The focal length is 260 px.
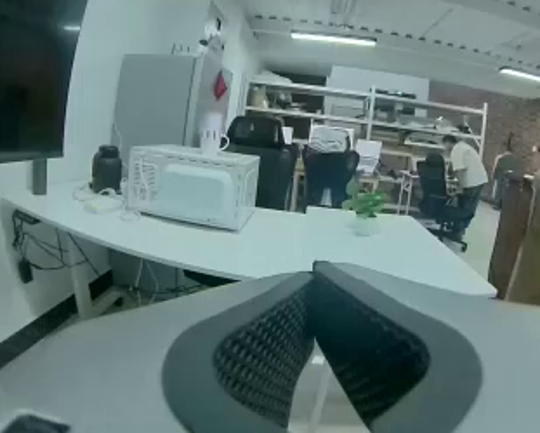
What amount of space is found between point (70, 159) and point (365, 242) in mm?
1463

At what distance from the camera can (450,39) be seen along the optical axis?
268.9 cm

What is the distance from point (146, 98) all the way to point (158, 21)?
0.68 meters

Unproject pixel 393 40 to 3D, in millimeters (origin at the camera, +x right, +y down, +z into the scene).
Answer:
(1860, -2601, 3075)

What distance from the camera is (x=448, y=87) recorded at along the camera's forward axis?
362.9 cm

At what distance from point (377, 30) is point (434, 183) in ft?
8.07

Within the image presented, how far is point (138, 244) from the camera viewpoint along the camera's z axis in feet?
2.62

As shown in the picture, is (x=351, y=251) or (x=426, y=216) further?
(x=426, y=216)

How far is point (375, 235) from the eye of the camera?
1.08 m

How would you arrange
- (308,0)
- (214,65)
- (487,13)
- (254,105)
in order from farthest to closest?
(254,105) → (308,0) → (487,13) → (214,65)

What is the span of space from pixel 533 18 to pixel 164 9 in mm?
3797

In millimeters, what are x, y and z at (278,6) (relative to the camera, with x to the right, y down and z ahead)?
(37, -2835, 2829)

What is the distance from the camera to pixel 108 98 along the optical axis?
132.2cm

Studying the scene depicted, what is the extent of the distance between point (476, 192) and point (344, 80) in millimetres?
2644

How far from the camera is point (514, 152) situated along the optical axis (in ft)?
12.86

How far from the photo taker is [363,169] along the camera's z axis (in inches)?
115.46

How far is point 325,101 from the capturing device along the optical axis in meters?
3.82

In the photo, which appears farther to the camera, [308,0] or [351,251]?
[308,0]

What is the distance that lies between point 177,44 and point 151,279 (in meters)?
1.68

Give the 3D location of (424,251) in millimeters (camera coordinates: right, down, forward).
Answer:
(593, 163, 945)

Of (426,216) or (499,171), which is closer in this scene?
(426,216)

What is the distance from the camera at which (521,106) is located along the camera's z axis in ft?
11.49

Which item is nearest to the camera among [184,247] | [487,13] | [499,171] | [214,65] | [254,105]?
[184,247]
